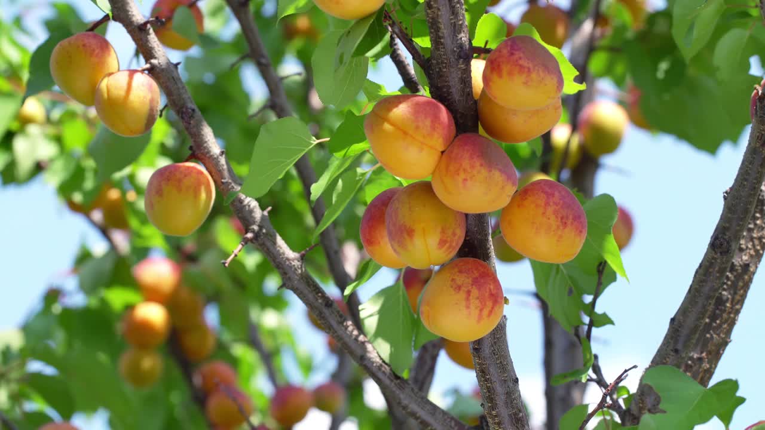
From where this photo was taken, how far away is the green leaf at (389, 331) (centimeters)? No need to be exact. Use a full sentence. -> The camera is separated from the green leaf at (389, 331) by 70 cm.
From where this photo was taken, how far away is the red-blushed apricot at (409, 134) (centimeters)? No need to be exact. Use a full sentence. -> The camera is separated from the red-blushed apricot at (409, 134) by 55 cm.
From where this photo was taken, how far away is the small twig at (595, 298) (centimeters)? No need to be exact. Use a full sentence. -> The camera is separated from the small twig at (595, 298) by 68 cm.
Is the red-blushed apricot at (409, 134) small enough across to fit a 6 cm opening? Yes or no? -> Yes.
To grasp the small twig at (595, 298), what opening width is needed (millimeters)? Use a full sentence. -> The breadth of the small twig at (595, 298) is about 3 mm.
